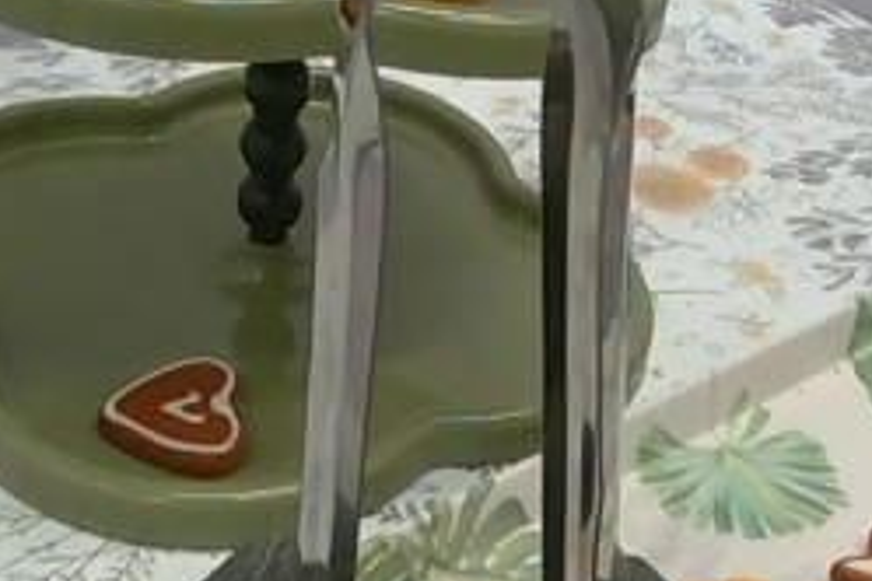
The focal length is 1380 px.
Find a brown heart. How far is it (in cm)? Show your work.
Pixel: (176, 418)
Edge pixels: (99, 418), (239, 418)
Apparent span = 239 - 99 = 140 px
Real span ~ 4.3 cm
Distance from the camera = focal length * real span / apparent span = 1380 * 4.3 / 140 = 42.4 cm
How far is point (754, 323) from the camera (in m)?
0.533
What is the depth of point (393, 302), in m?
0.502
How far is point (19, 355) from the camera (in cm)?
44.6
